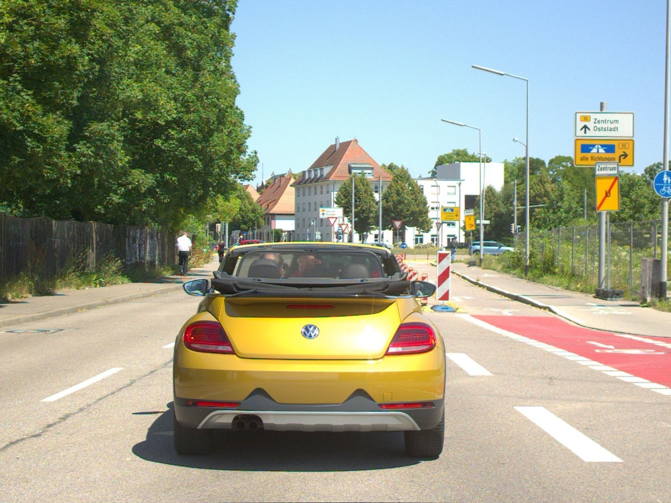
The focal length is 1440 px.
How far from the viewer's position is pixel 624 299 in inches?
1432

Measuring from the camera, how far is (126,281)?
44025 millimetres

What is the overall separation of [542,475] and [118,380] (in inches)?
276

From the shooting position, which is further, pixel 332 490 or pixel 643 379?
pixel 643 379

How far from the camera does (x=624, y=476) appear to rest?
30.9ft

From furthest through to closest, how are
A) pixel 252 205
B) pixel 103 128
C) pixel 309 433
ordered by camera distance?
pixel 252 205, pixel 103 128, pixel 309 433

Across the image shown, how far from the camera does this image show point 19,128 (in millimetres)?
26188

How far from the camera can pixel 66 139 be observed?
27.3 meters

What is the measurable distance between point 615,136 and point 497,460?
2924 centimetres

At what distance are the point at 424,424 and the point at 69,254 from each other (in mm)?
32763

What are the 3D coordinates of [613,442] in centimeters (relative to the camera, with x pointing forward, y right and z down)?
(1095, 212, 144)

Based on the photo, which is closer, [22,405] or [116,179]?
[22,405]

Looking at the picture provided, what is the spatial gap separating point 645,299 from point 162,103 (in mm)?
14247

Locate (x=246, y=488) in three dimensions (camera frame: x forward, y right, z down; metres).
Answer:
(8.84, -0.55, 1.45)

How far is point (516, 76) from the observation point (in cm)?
6035

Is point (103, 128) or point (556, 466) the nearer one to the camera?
point (556, 466)

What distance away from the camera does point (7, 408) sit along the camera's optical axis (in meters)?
13.0

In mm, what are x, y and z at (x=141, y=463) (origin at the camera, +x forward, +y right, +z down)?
(9845, -1331, 1443)

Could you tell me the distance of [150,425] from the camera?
38.4 feet

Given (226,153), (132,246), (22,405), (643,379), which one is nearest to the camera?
(22,405)

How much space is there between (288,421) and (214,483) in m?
0.88

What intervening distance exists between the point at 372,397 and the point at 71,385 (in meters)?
7.19

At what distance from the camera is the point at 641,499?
861 centimetres
